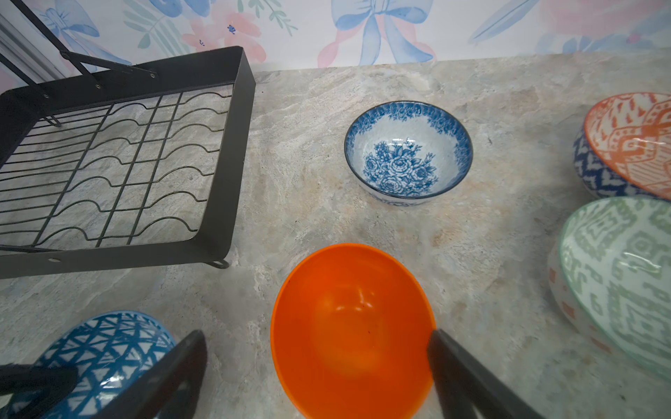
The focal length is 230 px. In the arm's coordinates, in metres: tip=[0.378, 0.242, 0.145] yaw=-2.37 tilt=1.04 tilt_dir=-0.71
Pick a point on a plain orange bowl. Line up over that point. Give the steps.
Plain orange bowl: at (352, 318)
Where the gripper would land: (336, 356)
Error right in the image ≈ 0.014 m
Error up in the image ≈ 0.026 m
Image right, in the arm's axes = (cos(yaw), sin(yaw)) = (cos(-2.37), sin(-2.37)) = (-0.717, -0.697)
Image up, in the arm's axes = (-sin(yaw), cos(yaw)) = (0.697, -0.717)
Move = error right × image right + error up × image up = 0.014 × (-0.717, -0.697) + 0.026 × (0.697, -0.717) = (0.008, -0.028) m
Goal = tip + move = (0.378, 0.242) + (0.008, -0.028) = (0.386, 0.214) m
Distance to move = √(0.008² + (-0.028)²) = 0.029 m
Lined up to begin with (within 0.02 m)? 0.029 ≥ 0.02, so no
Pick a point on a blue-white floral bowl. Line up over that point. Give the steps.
Blue-white floral bowl: at (408, 152)
Where the gripper would land: (336, 356)
Error right in the image ≈ 0.096 m
Error up in the image ≈ 0.193 m
Image right, in the arm's axes = (cos(yaw), sin(yaw)) = (cos(-2.37), sin(-2.37)) = (-0.717, -0.697)
Image up, in the arm's axes = (-sin(yaw), cos(yaw)) = (0.697, -0.717)
Move = error right × image right + error up × image up = 0.096 × (-0.717, -0.697) + 0.193 × (0.697, -0.717) = (0.066, -0.205) m
Goal = tip + move = (0.378, 0.242) + (0.066, -0.205) = (0.444, 0.037) m
Distance to move = √(0.066² + (-0.205)²) = 0.215 m
Lined up to begin with (within 0.02 m)? 0.215 ≥ 0.02, so no
